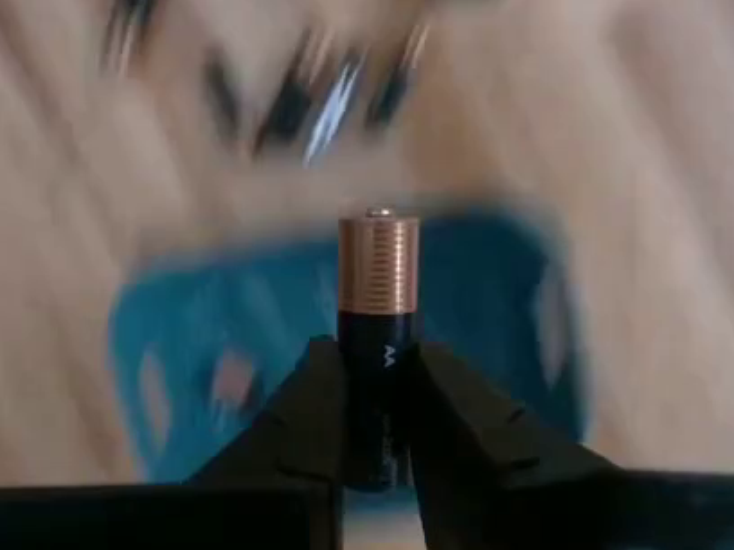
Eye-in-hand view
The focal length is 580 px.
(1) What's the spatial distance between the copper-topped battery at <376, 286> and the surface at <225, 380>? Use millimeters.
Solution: 183
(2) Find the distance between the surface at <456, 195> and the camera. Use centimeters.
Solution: 24.7
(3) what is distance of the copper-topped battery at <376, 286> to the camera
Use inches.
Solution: 3.7
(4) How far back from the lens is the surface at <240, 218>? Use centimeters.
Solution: 25.0
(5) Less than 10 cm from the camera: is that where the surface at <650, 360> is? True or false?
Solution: false
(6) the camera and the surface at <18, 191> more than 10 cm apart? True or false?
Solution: true
